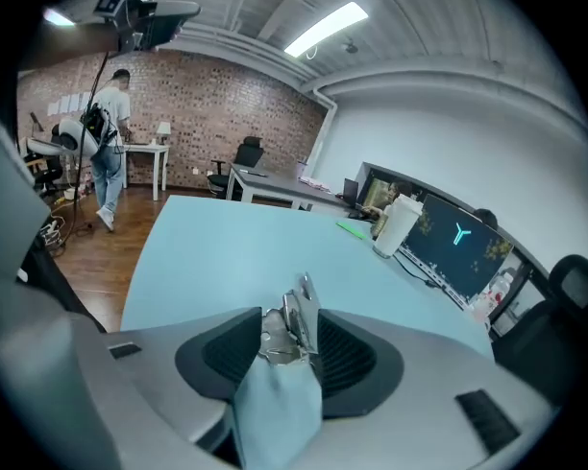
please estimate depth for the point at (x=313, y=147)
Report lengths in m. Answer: I'd say 2.428 m.
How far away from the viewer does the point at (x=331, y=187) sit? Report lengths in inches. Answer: About 90.5 in from the camera.
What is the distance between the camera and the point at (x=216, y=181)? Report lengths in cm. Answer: It's 161.9 cm away.
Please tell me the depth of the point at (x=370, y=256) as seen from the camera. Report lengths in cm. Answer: Roughly 36.5 cm from the viewpoint.
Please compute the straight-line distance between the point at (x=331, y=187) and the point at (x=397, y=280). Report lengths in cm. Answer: Close to 222.8 cm.
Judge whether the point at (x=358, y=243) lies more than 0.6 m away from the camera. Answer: no
